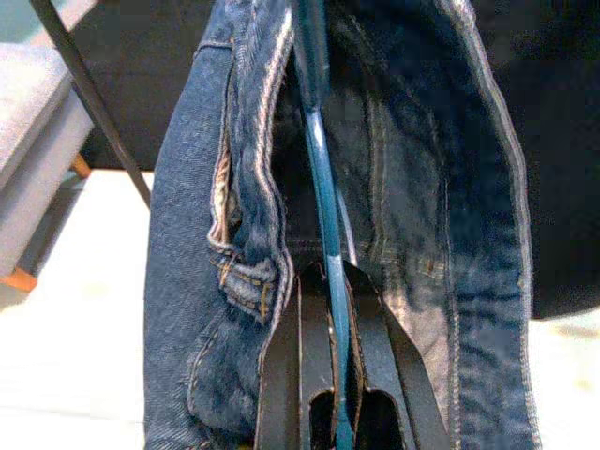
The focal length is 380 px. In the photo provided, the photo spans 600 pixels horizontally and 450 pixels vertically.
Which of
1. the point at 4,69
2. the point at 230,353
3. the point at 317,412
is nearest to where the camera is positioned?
the point at 317,412

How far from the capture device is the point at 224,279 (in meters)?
0.12

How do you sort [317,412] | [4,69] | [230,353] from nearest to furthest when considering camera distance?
[317,412] → [230,353] → [4,69]

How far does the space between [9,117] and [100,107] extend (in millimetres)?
447

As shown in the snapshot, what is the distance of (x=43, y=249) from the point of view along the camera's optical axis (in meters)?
0.93

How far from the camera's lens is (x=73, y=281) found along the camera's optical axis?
89.2cm

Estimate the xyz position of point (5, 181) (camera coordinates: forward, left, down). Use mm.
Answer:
(695, 545, -73)

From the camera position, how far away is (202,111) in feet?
0.50

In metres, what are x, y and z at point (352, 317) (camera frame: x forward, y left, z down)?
(0.080, -0.011, 0.020)

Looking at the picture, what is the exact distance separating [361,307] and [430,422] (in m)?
0.03

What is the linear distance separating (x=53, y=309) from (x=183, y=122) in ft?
2.95

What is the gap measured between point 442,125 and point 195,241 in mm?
100

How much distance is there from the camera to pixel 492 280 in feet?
0.43

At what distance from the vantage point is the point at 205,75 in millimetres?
156

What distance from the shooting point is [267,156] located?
9.2cm

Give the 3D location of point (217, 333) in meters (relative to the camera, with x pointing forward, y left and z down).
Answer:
(0.123, 0.027, 0.037)

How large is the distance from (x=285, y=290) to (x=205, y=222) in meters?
0.06

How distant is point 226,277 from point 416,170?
7.7 centimetres

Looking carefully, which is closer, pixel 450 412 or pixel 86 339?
pixel 450 412

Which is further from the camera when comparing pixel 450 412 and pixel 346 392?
pixel 450 412

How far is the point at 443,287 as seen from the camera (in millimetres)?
140

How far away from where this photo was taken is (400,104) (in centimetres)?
14.4
